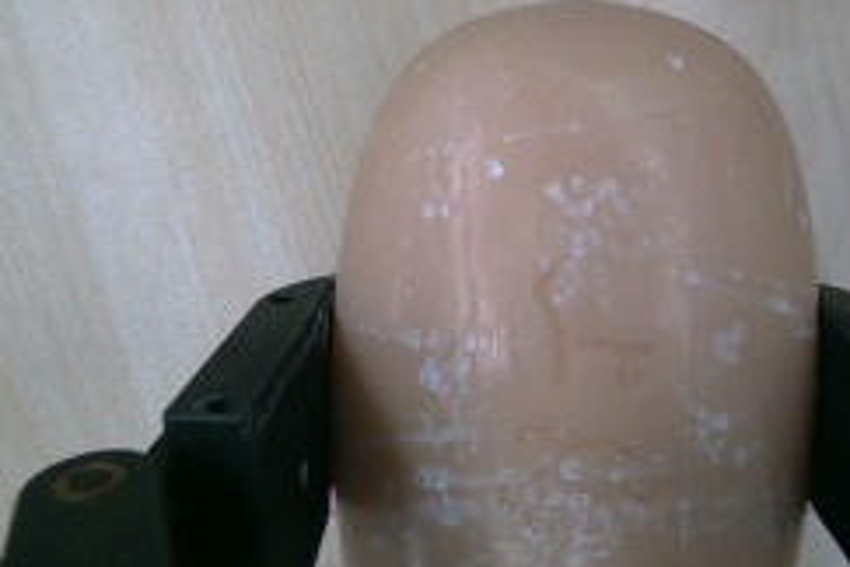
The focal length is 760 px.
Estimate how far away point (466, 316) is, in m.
0.069
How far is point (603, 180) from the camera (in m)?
0.068
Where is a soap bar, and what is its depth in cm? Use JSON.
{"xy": [578, 292], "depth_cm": 6.8}
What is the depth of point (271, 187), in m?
0.153
